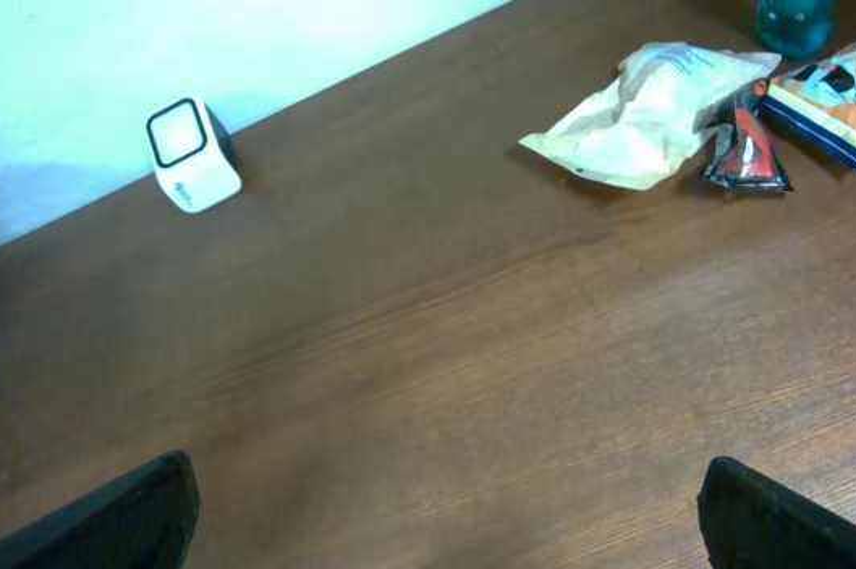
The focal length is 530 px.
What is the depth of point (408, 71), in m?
0.717
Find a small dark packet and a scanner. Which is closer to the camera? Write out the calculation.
Small dark packet: pixel (743, 154), depth ≈ 46.3 cm
Scanner: pixel (193, 157), depth ≈ 65.0 cm
Depths: 46.3 < 65.0
Answer: small dark packet
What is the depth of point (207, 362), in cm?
55.7
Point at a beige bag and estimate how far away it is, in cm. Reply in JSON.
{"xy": [644, 118], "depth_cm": 50.9}
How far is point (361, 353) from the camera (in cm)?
50.7
